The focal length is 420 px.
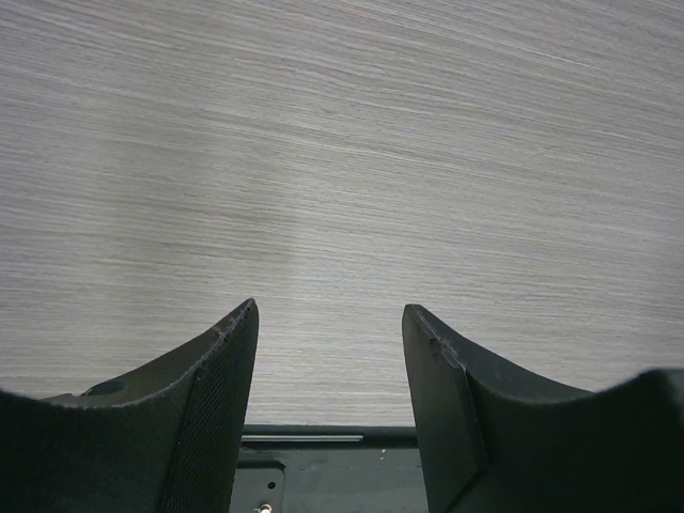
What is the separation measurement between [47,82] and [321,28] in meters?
0.185

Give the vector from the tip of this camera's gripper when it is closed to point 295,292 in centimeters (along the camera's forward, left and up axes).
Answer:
(17.3, 3.3, -0.7)

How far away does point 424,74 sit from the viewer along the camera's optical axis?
0.325 m

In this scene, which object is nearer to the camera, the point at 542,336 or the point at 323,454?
the point at 323,454

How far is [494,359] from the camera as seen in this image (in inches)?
3.70

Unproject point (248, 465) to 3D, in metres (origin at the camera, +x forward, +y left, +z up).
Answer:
(0.330, 0.075, -0.163)

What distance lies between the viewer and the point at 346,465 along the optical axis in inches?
13.84

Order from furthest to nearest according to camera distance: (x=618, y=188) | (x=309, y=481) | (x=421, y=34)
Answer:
(x=618, y=188) → (x=309, y=481) → (x=421, y=34)

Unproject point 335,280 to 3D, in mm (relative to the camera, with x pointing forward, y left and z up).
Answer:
(329, 6, -17)

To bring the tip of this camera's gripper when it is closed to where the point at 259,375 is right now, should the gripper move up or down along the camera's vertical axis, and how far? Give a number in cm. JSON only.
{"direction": "down", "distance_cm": 7.2}

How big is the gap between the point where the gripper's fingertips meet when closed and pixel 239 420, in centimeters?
4.9

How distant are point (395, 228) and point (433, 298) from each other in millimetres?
69

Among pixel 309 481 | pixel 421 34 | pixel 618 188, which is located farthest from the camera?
pixel 618 188

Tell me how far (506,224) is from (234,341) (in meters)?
0.306

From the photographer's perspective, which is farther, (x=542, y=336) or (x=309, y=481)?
(x=542, y=336)

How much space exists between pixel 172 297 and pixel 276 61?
184mm

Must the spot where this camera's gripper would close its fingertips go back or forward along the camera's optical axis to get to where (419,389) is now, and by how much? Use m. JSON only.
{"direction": "back", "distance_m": 0.028}

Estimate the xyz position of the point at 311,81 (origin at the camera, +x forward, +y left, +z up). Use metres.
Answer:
(0.304, 0.023, 0.129)

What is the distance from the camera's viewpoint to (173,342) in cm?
30.4

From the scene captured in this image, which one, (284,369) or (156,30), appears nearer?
(156,30)

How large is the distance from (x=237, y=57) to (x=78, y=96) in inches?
4.19

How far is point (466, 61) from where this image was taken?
332 millimetres

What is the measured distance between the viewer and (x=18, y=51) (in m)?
0.258

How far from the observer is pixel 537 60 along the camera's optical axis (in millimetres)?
347

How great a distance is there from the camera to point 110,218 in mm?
283

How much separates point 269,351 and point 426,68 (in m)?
0.250

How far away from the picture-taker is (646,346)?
0.419 m
